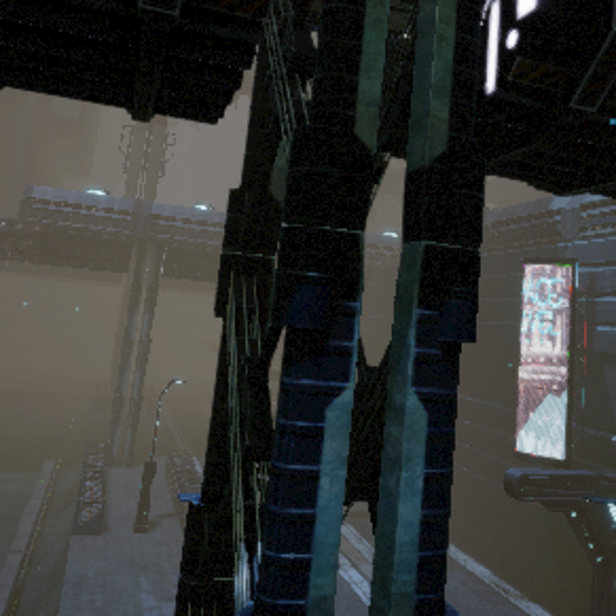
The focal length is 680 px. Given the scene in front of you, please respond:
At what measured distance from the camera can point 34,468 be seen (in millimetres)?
41399

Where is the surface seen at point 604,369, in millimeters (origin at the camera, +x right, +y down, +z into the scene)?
(9338, 1808, 21060)

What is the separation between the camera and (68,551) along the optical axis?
25.5 metres

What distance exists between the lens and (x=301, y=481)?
431 centimetres

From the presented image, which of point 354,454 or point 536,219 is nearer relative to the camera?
point 354,454

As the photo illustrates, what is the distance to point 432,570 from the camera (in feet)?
14.9

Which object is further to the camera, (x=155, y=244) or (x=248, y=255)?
(x=155, y=244)

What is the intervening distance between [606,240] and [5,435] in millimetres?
43214

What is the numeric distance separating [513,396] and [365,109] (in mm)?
23214

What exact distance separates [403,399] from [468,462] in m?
25.2

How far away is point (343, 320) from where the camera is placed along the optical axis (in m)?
4.36

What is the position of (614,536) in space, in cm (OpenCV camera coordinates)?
(872, 626, 1968)

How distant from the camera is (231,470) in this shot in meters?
5.52

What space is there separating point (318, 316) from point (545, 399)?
70.9ft

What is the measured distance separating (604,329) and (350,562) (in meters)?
12.7

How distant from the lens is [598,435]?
20957 mm

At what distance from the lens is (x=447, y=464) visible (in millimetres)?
4594

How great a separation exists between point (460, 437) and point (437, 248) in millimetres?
25885

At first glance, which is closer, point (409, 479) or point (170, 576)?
point (409, 479)

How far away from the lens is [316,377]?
4329 millimetres

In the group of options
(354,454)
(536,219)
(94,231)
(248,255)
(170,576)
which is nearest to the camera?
(354,454)

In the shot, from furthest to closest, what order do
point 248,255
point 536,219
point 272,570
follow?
point 536,219 > point 248,255 > point 272,570

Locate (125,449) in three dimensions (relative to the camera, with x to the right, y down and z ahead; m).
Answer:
(-9.32, 7.03, 38.15)
